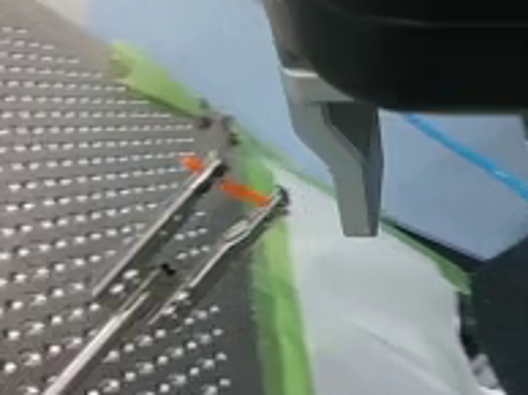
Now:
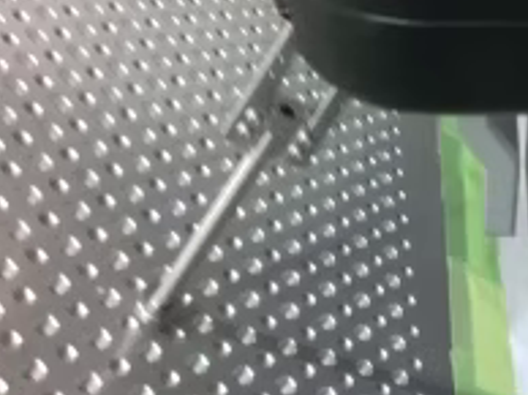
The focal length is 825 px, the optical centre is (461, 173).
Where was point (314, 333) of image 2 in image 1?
out of view
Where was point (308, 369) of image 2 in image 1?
out of view
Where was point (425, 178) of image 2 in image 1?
[242, 337]
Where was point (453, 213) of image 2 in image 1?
[271, 374]
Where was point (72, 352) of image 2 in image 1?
out of view
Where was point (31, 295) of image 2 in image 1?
out of view
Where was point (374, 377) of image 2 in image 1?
out of view
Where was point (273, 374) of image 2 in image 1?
out of view
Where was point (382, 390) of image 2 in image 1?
out of view
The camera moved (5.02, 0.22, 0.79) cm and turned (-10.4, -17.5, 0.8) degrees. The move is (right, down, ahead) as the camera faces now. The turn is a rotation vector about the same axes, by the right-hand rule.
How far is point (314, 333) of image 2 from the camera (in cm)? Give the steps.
In image 1: out of view, so can't triangulate
Depth ≈ 39.3 cm
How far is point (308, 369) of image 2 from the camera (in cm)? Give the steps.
In image 1: out of view, so can't triangulate
Depth ≈ 37.9 cm
